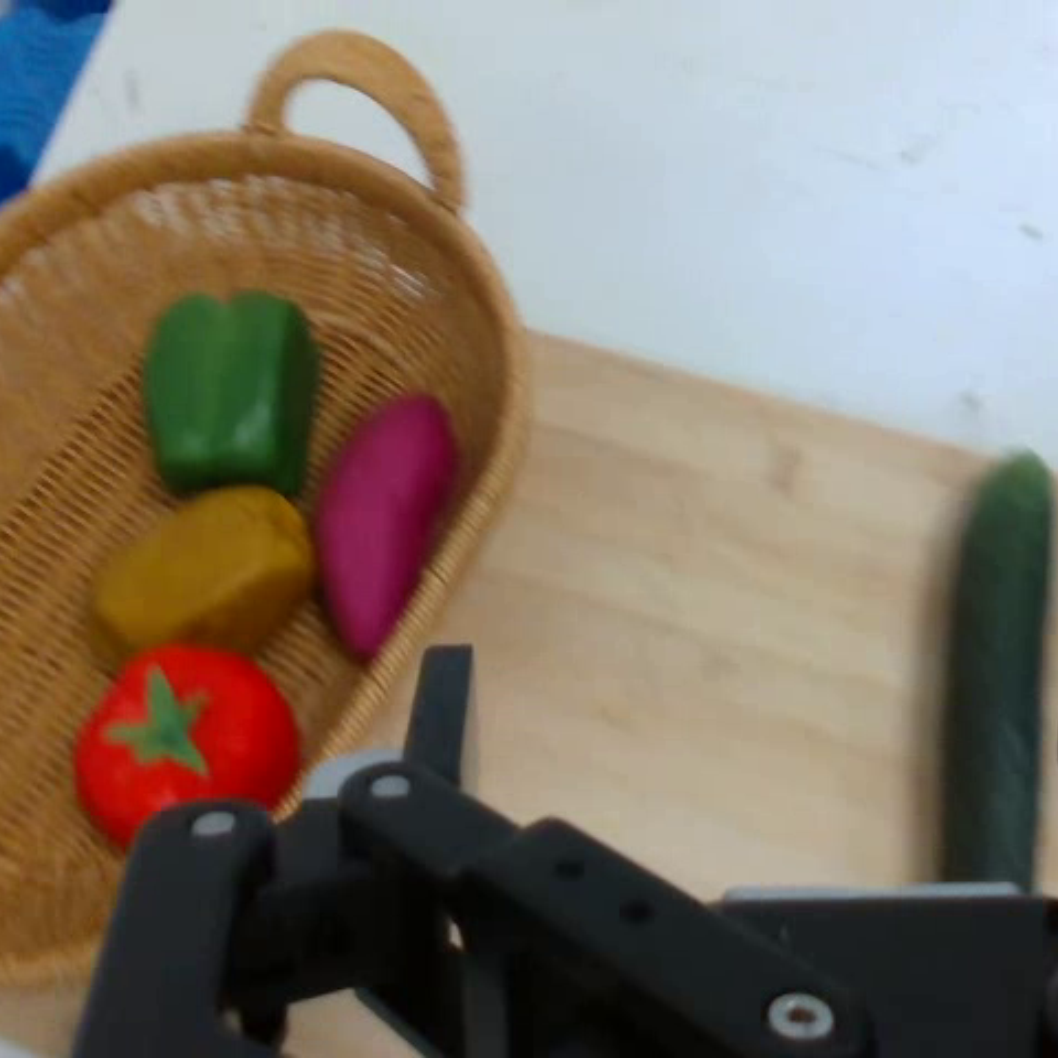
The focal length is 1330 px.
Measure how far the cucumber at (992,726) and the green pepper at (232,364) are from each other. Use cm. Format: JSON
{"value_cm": 32.6}
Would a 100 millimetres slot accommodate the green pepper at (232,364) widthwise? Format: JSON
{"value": true}
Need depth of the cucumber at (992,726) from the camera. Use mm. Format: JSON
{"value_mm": 492}
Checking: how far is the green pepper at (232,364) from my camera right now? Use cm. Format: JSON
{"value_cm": 54.0}
